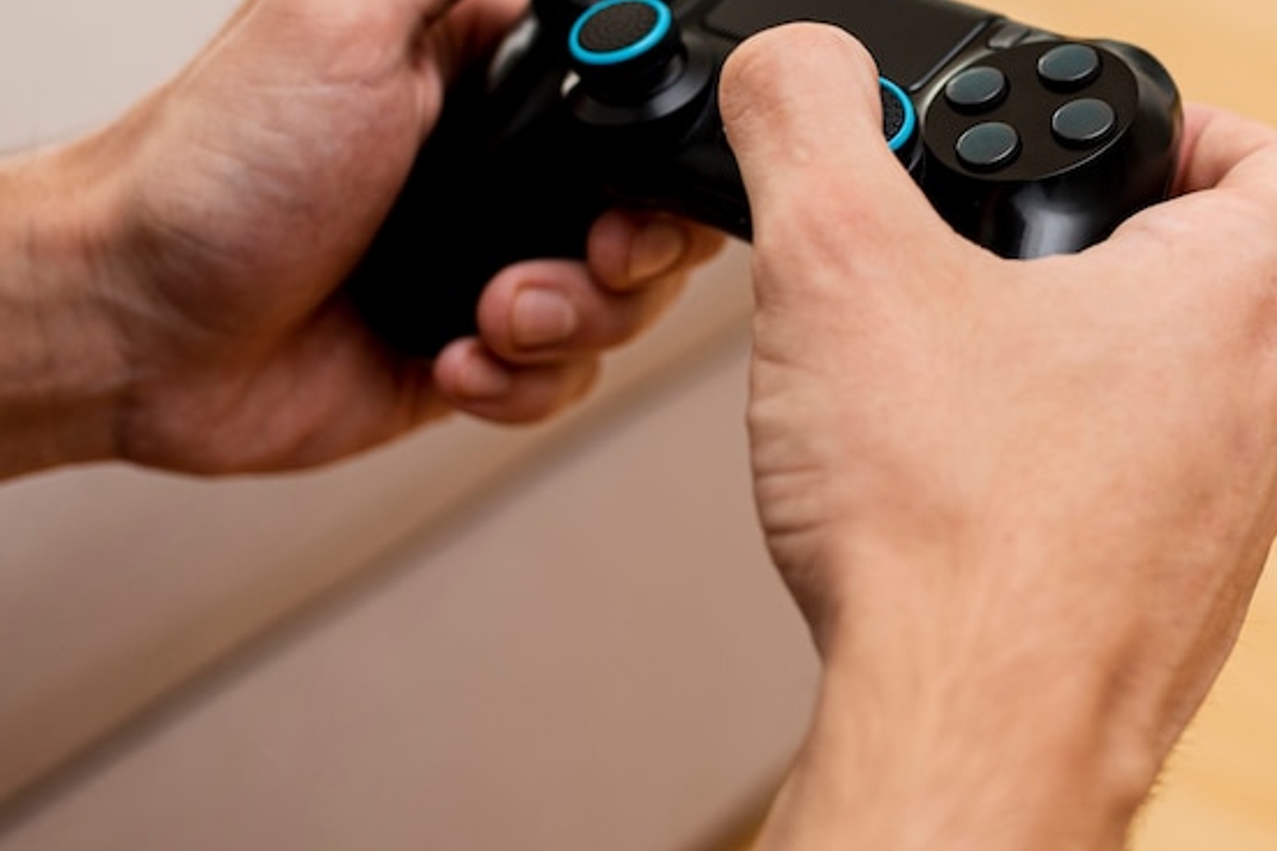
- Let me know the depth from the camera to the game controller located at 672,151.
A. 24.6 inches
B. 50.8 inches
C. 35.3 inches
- A.
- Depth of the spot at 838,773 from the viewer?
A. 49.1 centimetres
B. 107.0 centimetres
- A.
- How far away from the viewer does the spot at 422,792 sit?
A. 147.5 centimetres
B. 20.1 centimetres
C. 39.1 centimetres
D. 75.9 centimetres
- D.
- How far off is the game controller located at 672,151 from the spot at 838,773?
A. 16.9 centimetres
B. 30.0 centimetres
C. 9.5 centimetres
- A.
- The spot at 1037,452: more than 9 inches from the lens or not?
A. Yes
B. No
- A.
